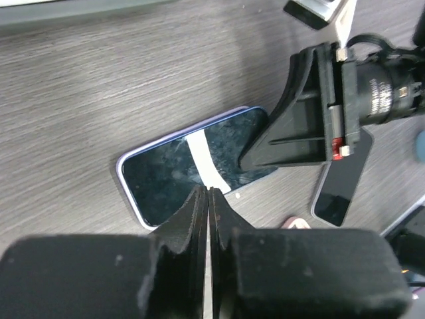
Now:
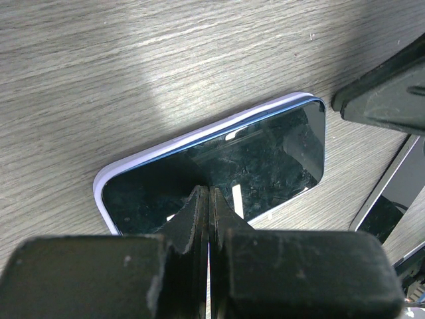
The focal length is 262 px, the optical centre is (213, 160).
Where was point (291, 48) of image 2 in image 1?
[228, 81]
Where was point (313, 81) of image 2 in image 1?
[248, 100]
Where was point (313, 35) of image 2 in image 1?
[241, 73]
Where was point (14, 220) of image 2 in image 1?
[70, 189]
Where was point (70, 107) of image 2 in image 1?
[102, 121]
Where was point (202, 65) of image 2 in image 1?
[175, 95]
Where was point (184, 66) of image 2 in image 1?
[164, 95]
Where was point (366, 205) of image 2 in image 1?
[316, 189]
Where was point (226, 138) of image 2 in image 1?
[194, 134]
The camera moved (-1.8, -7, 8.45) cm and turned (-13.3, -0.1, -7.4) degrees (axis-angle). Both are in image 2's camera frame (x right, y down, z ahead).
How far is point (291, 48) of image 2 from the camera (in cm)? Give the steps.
Same point in image 1: (228, 81)
Lens distortion: small
Corrected for the turn = (228, 81) rotated by (13.3, 0.1, 7.4) degrees = (245, 11)
Shift in x = 245 - 291 = -46 px
Pixels from centre = 245 - 213 = 32 px
Depth = (focal length * move right - pixels from centre * move ahead) / shift = (262 * (-1.8) - 32 * 8.45) / (-46) = (-471.6 - 270.4) / (-46) = -742 / (-46) = 16.1 cm
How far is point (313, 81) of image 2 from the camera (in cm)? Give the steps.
Same point in image 1: (248, 100)
Lens distortion: small
Corrected for the turn = (248, 100) rotated by (13.3, 0.1, 7.4) degrees = (264, 37)
Shift in x = 264 - 313 = -49 px
Pixels from centre = 264 - 213 = 51 px
Depth = (focal length * move right - pixels from centre * move ahead) / shift = (262 * (-1.8) - 51 * 8.45) / (-49) = (-471.6 - 430.95) / (-49) = -902.55 / (-49) = 18.4 cm
